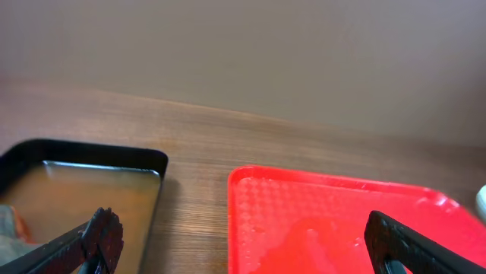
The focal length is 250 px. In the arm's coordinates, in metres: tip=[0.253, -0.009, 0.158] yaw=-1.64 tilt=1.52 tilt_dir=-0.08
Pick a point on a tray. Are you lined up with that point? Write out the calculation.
Tray: pixel (299, 210)
Spot straight below the gripper: below the image
Error right in the image ≈ 0.117 m
Error up in the image ≈ 0.192 m
Image right, in the arm's axes = (cos(yaw), sin(yaw)) = (cos(-1.64), sin(-1.64)) = (-0.069, -0.998)
Image up, in the arm's axes = (-sin(yaw), cos(yaw)) = (0.998, -0.069)
Move = error right · image right + error up · image up = 0.117 · (-0.069, -0.998) + 0.192 · (0.998, -0.069) = (0.184, -0.130) m
New position = tip + move = (0.253, -0.009) + (0.184, -0.130) = (0.437, -0.139) m
Length of the move = √(0.184² + (-0.130)²) = 0.225 m
Lined up (within 0.02 m)? 0.225 ≥ 0.02, so no
